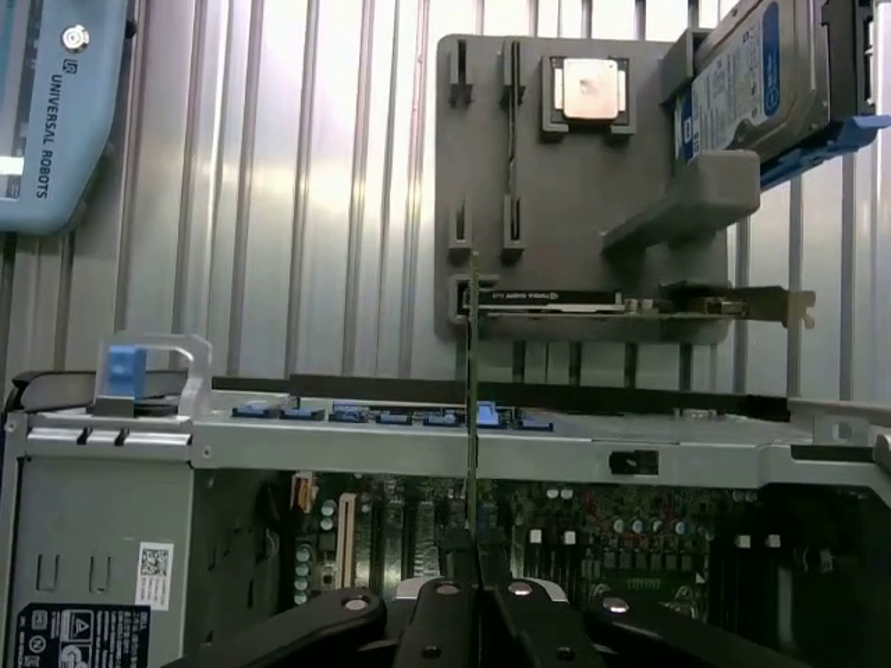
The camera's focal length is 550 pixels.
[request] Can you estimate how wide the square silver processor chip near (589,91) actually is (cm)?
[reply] 4.4 cm
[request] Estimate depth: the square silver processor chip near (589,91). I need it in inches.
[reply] 14.7 in
